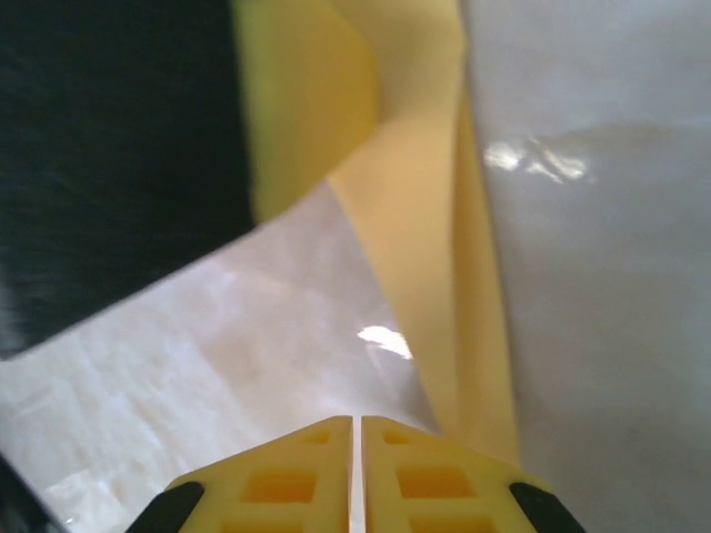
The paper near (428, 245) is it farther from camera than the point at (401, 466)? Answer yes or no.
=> Yes.
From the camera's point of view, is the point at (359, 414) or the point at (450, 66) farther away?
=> The point at (359, 414).
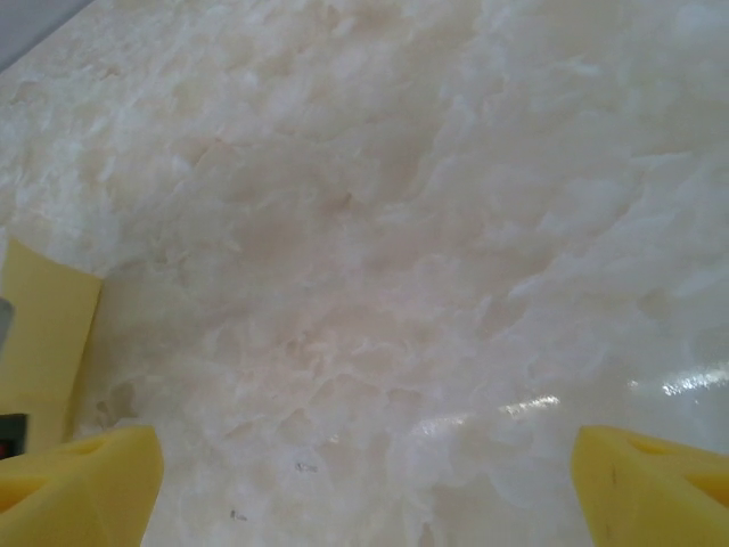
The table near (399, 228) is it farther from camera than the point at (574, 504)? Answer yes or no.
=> Yes.
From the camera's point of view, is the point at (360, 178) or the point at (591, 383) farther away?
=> The point at (360, 178).
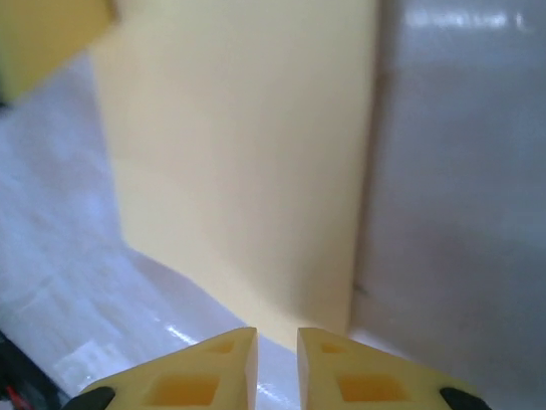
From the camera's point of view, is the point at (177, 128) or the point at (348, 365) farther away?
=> The point at (177, 128).
